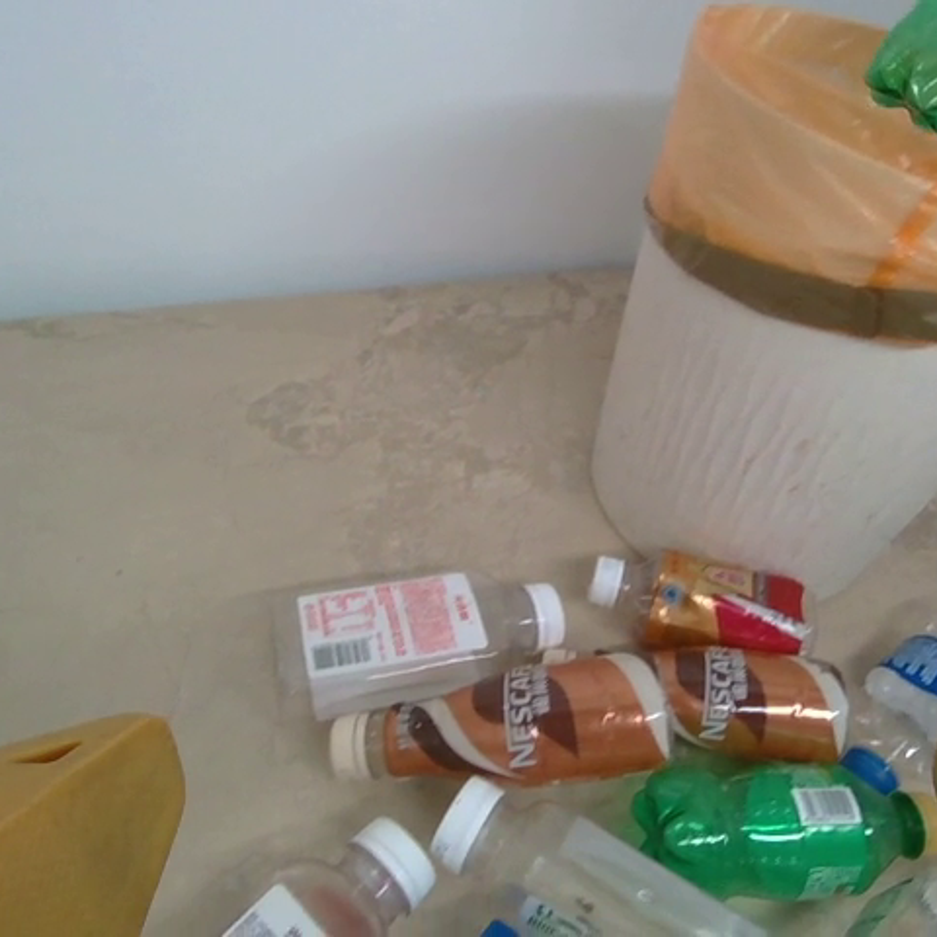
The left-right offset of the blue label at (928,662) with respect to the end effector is 229 mm right.
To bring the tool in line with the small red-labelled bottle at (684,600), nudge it right.
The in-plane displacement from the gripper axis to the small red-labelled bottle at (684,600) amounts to 78 mm right and 195 mm down.
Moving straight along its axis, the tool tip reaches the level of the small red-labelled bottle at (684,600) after 296 mm.
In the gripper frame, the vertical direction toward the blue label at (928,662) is down.
